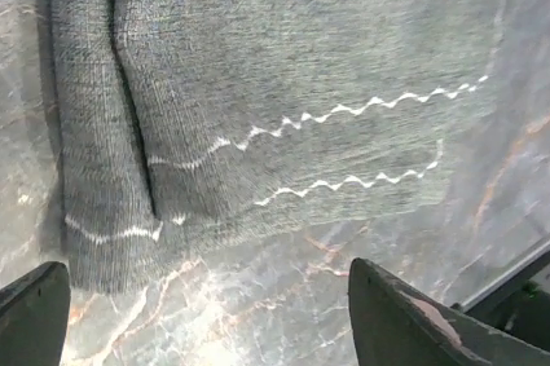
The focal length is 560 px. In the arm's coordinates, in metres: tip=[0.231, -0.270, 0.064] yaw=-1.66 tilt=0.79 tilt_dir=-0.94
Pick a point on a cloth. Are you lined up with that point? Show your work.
Cloth: at (278, 18)
Where the gripper would land if lowered vertically: (114, 214)
Error right in the picture ≈ 0.074 m
Error up in the picture ≈ 0.058 m
Picture right, in the arm's axes = (cos(yaw), sin(yaw)) = (cos(-1.66), sin(-1.66)) = (-0.089, -0.996)
Picture up, in the arm's axes = (-sin(yaw), cos(yaw)) = (0.996, -0.089)
Move = error right × picture right + error up × picture up = 0.074 × (-0.089, -0.996) + 0.058 × (0.996, -0.089) = (0.051, -0.079) m
Target = tip + move = (0.231, -0.270) + (0.051, -0.079) = (0.282, -0.349) m
Length of the move = √(0.051² + (-0.079)²) = 0.094 m
Lined up (within 0.02 m)? 0.094 ≥ 0.02, so no
